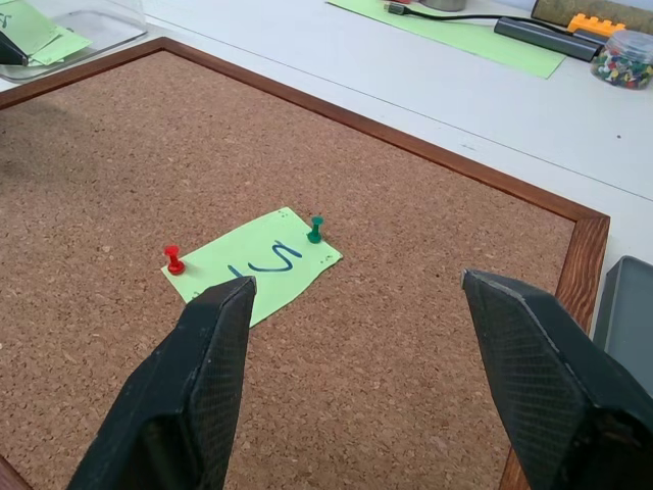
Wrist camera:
The direct distance between the tiny green pushpin at [315, 228] and the tiny red pushpin at [172, 259] works out to 72mm.
Given the tiny red pushpin at [172, 259] and the point at [35, 429], the farther one from the lens is the tiny red pushpin at [172, 259].
The estimated distance from the point at [35, 429] to the point at [624, 255] is 296mm.
The point at [209, 97] sits deeper in the scene than the point at [466, 267], by 95mm.
In the depth comparison of the point at [254, 51] and the tiny green pushpin at [315, 228], the closer one is the tiny green pushpin at [315, 228].
Comparing the point at [389, 463] and the point at [624, 255], the smaller distance from the camera belongs to the point at [389, 463].
The camera sees the point at [99, 245] at a depth of 198mm.
